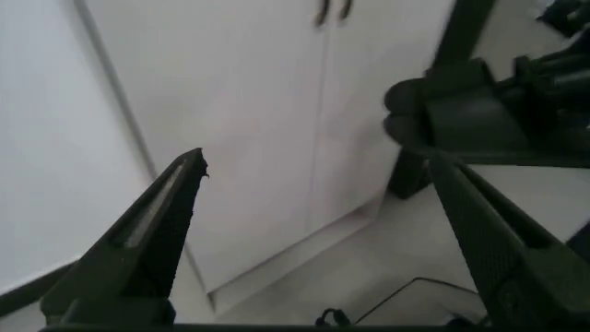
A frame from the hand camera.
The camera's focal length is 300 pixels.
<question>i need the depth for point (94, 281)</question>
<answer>It's about 69 millimetres away.</answer>
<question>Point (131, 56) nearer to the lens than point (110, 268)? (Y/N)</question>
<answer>N</answer>
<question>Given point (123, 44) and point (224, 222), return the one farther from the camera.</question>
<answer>Point (224, 222) is deeper.</answer>
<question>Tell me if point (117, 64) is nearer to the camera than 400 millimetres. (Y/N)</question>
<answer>Y</answer>
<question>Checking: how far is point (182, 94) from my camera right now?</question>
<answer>The depth is 261 millimetres.</answer>
